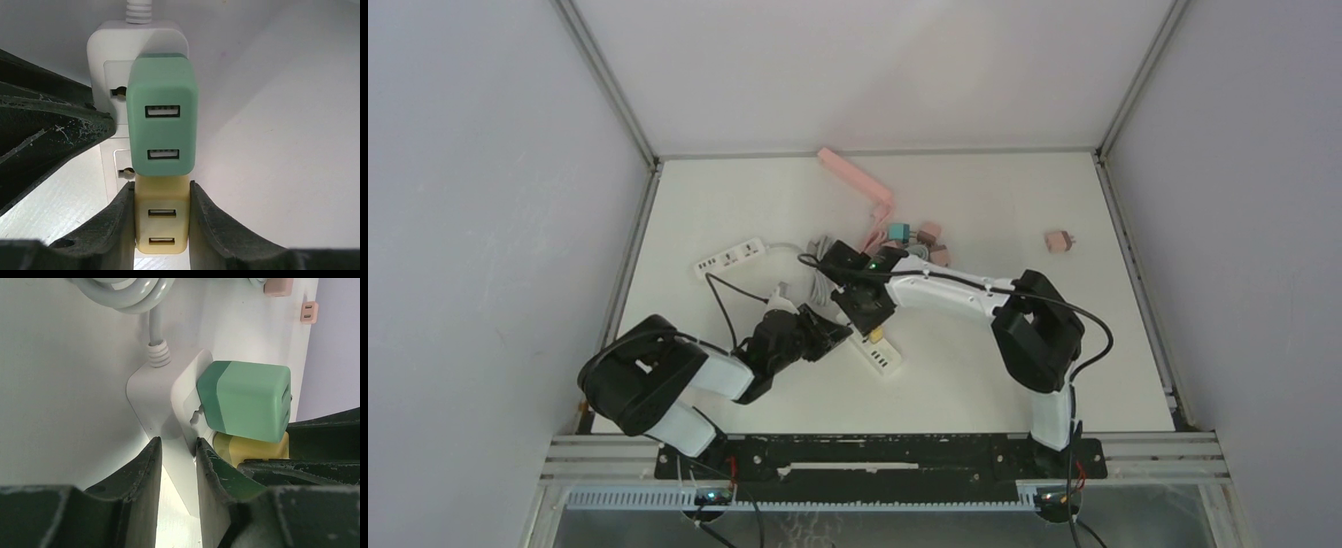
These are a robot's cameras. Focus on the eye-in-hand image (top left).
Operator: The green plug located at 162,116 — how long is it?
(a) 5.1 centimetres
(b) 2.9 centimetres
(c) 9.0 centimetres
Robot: (a) 5.1 centimetres
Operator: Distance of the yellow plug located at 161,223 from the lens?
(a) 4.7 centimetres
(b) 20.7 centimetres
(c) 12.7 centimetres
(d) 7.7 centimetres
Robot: (c) 12.7 centimetres
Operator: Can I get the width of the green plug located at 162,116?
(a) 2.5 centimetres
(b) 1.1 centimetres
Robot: (a) 2.5 centimetres
